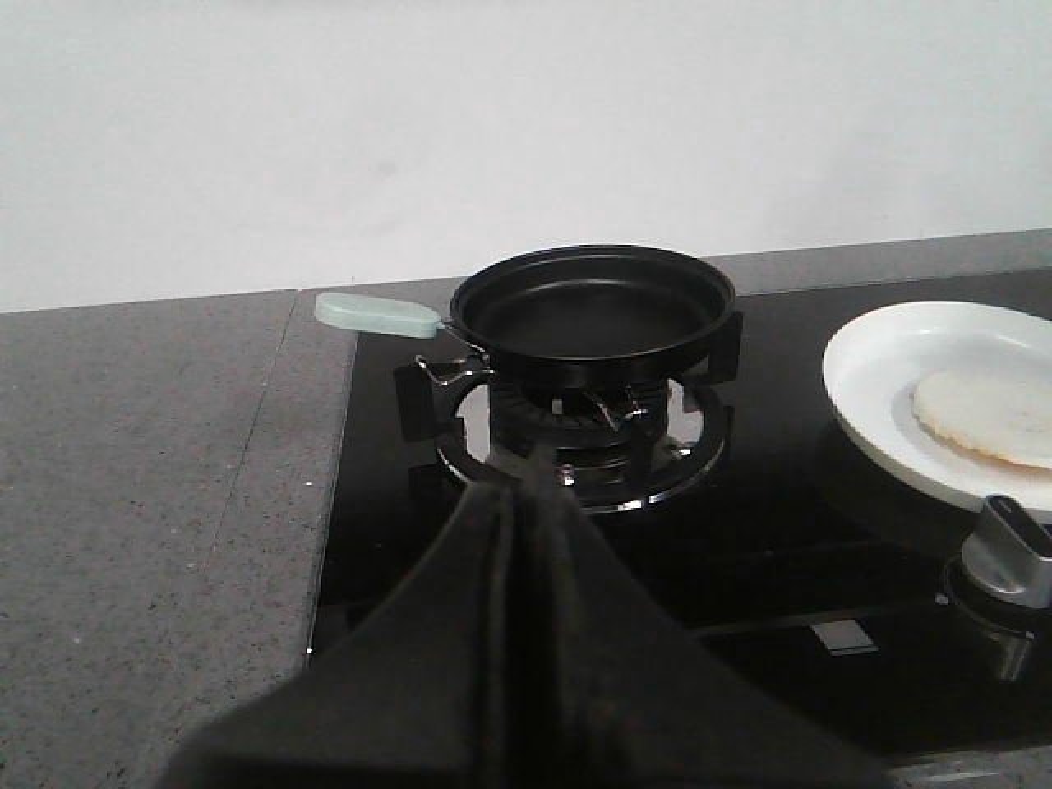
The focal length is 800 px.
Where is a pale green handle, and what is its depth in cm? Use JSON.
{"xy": [359, 313], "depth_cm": 40.2}
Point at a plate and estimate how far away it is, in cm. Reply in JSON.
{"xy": [881, 352], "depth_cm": 53.8}
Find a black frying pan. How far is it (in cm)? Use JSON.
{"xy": [576, 316], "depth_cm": 51.7}
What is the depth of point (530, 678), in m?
0.090
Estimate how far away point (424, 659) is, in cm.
7.1
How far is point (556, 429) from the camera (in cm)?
44.3
